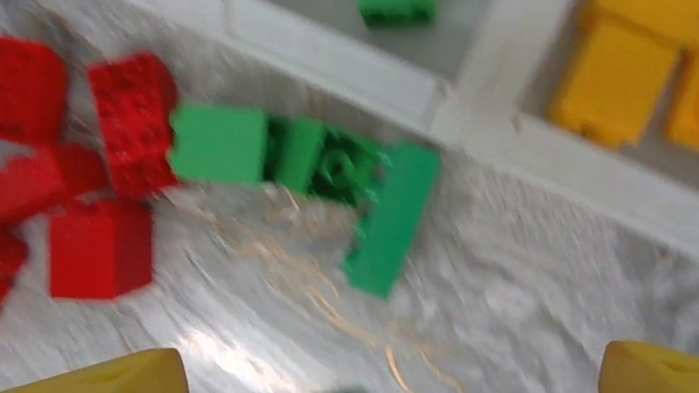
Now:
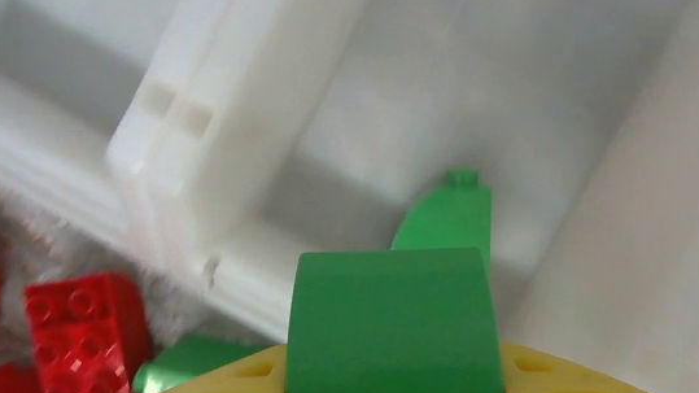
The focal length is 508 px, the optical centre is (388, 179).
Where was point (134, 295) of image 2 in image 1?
[169, 80]
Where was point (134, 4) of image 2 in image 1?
out of view
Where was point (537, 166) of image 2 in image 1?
out of view
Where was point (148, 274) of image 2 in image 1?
[180, 66]
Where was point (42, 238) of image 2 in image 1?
[98, 46]
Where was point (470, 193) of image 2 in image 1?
out of view
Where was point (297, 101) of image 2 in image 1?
out of view
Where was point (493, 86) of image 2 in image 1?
out of view
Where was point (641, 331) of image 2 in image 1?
out of view
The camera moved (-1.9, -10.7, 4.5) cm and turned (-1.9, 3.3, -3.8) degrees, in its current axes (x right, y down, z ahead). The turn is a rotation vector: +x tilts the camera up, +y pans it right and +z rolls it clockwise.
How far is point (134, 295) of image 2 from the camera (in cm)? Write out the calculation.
Same point in image 1: (169, 80)
Lens distortion: small
Without the rotation = (169, 80) rotated by (1.9, -3.3, 3.8) degrees = (139, 44)
Disparity in y = 44 - 295 = -251 px
Pixels from centre = 44 - 179 = -135 px
Depth = (focal length * move down - pixels from centre * move ahead) / disparity = (508 * (-10.7) - (-135) * 4.5) / (-251) = (-5435.6 - (-607.5)) / (-251) = -4828.1 / (-251) = 19.2 cm
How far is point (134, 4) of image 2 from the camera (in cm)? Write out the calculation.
Same point in image 1: out of view, so can't triangulate
Depth by eye ~ 18.7 cm
